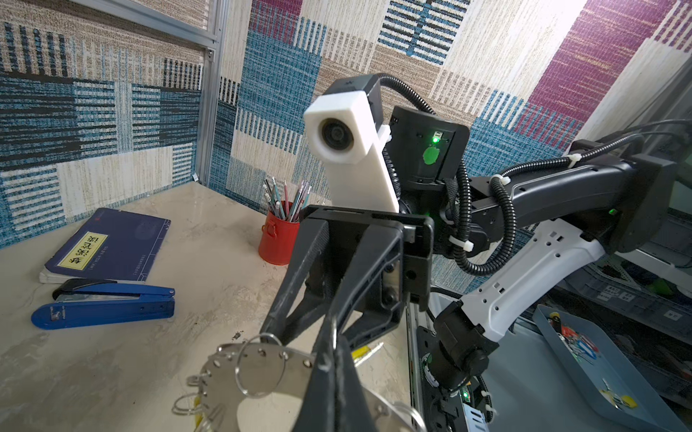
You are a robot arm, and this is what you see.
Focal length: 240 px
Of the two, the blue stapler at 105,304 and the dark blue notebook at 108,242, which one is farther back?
Farther: the dark blue notebook
